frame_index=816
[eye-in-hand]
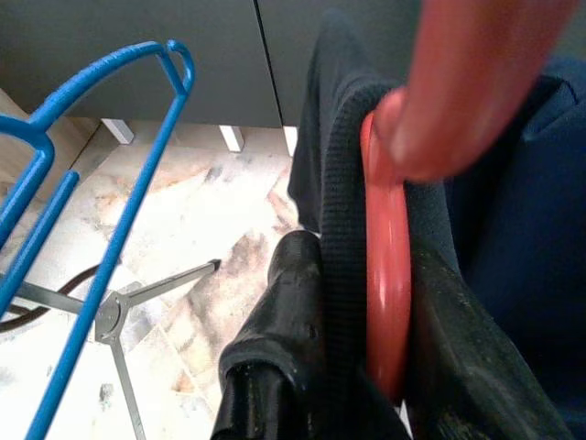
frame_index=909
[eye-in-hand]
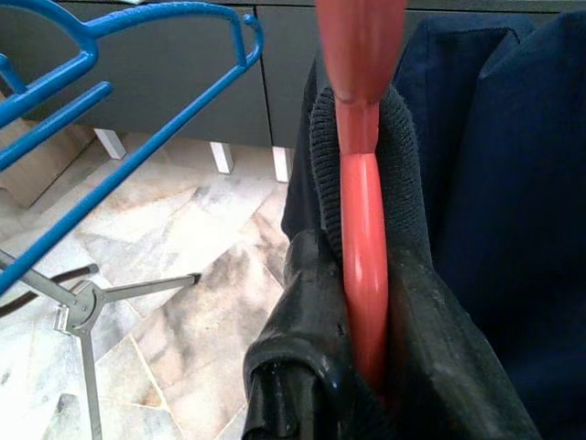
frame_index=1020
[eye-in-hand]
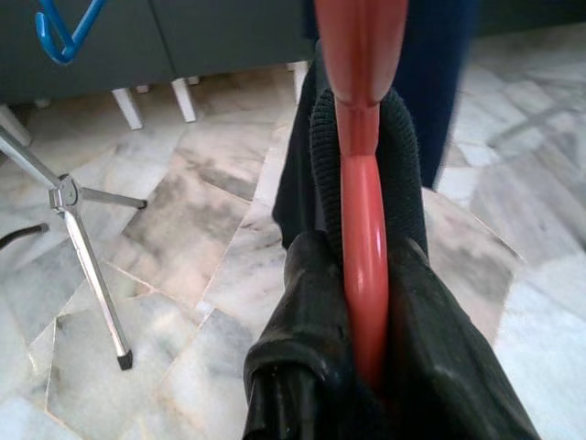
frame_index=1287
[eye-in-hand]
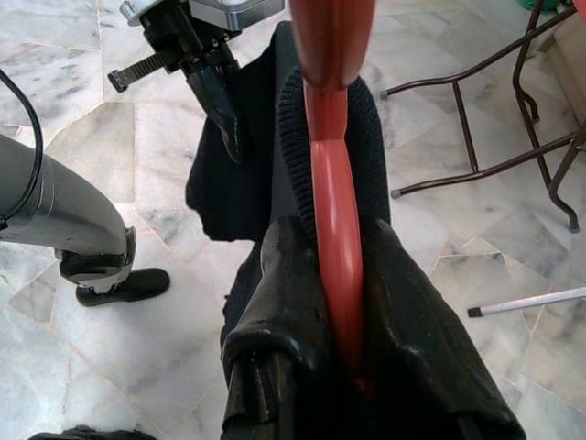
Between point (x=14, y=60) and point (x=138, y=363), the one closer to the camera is point (x=138, y=363).
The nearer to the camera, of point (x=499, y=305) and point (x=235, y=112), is point (x=235, y=112).
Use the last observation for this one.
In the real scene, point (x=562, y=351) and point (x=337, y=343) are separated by 1195 millimeters, point to point.
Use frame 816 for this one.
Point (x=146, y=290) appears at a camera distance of 699 millimeters.
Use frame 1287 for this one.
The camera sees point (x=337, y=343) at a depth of 64 millimeters.
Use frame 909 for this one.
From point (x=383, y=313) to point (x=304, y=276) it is 16 millimeters.
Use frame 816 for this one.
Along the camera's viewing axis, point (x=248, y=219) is 1014 millimeters out.
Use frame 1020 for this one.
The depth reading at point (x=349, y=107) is 68 millimeters.
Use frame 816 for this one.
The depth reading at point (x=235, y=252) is 967 millimeters.
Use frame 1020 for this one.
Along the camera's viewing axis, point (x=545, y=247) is 882 millimeters out.
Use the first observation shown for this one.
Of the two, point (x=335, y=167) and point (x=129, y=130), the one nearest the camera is point (x=335, y=167).
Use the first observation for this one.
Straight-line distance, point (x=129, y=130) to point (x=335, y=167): 1318 millimeters.
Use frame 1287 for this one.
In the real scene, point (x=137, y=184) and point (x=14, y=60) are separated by 557 millimeters, point to point.
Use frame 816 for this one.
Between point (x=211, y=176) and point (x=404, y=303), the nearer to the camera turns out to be point (x=404, y=303).
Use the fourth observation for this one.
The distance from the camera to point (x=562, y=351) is 967 millimeters.
